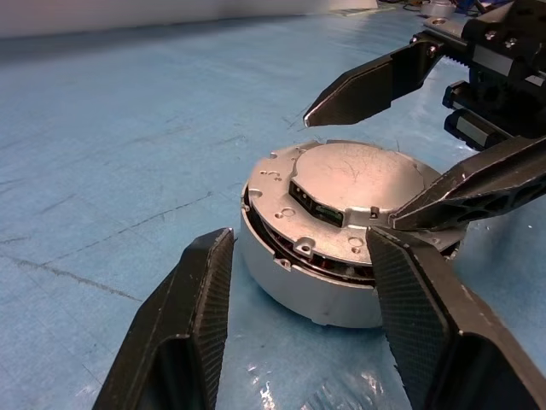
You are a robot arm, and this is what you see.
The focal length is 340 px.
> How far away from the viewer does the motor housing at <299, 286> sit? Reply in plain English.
Seen from the camera, the motor housing at <299, 286> lies at a depth of 120 millimeters.
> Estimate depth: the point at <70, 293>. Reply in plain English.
The distance from the camera to the point at <70, 293> is 133 millimeters.
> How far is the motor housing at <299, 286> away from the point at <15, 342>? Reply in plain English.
The point at <15, 342> lies at a distance from the motor housing at <299, 286> of about 101 millimeters.
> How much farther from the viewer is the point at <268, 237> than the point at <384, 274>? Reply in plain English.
Measured from the camera, the point at <268, 237> sits behind the point at <384, 274> by 31 millimeters.
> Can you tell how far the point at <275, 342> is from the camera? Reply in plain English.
The range from the camera to the point at <275, 342> is 125 millimeters.
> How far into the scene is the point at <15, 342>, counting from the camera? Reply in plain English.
From the look of it, the point at <15, 342> is 115 millimeters from the camera.
